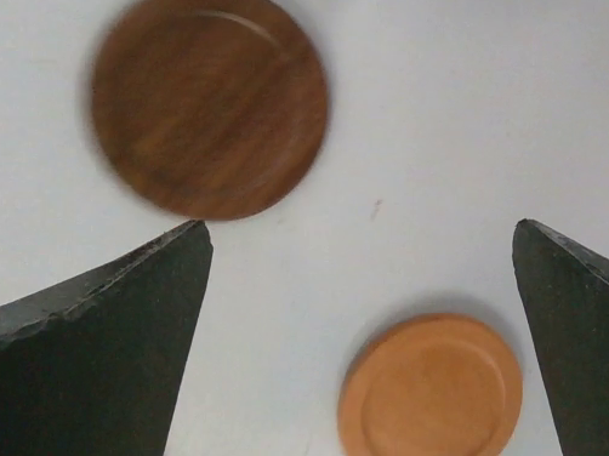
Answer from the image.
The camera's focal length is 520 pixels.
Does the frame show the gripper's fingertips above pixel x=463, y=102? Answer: No.
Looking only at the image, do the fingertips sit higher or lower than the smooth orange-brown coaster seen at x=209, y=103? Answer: The fingertips are lower in the image.
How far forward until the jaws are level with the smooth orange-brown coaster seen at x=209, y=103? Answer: The smooth orange-brown coaster seen at x=209, y=103 is 2.4 inches ahead.
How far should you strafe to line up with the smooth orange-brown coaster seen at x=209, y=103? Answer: Approximately 2.2 inches left.
